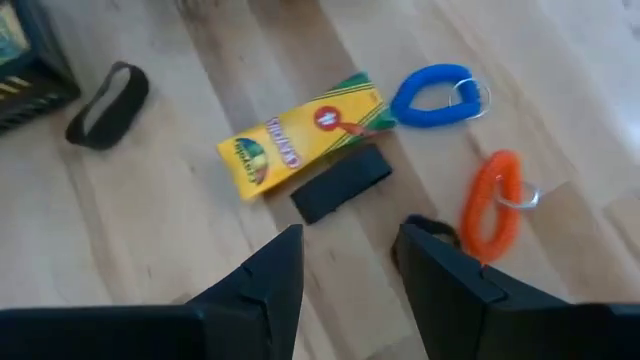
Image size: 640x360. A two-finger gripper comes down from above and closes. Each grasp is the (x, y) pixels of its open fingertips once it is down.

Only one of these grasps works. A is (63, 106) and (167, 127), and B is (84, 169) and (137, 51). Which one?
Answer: B

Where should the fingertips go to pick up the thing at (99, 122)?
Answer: [[97, 165], [139, 56]]

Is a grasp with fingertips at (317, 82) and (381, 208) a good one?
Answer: Yes

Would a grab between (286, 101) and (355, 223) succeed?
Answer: Yes

